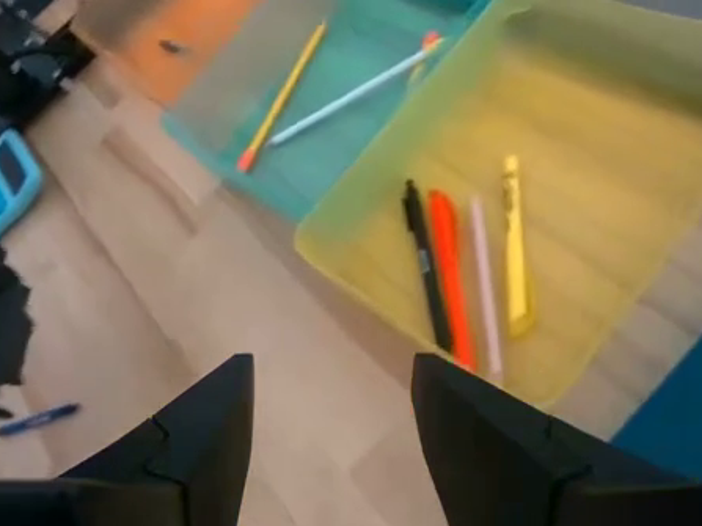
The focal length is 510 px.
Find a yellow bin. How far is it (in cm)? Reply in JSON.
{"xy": [627, 94], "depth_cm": 37.0}
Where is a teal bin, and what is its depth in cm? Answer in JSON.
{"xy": [379, 29], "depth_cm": 49.2}
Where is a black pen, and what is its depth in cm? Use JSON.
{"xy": [413, 204], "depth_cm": 39.0}
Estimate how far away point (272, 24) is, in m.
0.516
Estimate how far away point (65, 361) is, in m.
0.459
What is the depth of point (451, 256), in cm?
36.5
